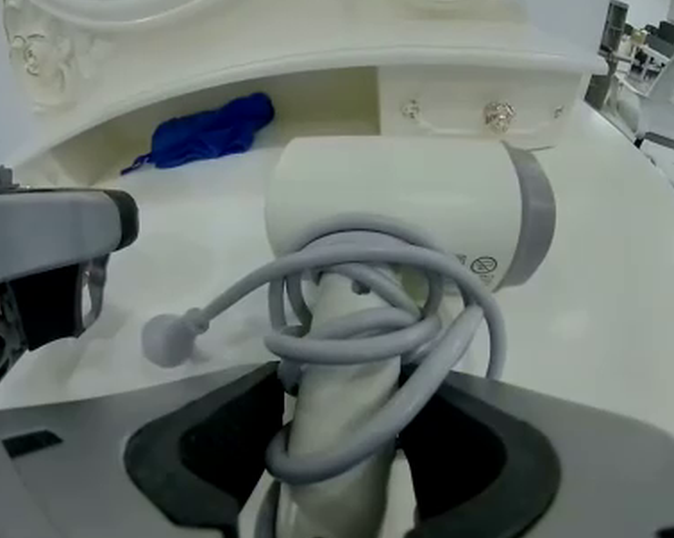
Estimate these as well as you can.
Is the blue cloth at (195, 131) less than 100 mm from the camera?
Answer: no
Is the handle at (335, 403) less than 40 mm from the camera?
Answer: no
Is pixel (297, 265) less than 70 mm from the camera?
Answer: no
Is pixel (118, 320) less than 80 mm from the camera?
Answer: no
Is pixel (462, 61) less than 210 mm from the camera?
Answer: yes
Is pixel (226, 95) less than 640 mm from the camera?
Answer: yes
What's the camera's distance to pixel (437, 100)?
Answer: Approximately 168 mm.
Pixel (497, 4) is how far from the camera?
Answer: Approximately 167 mm.
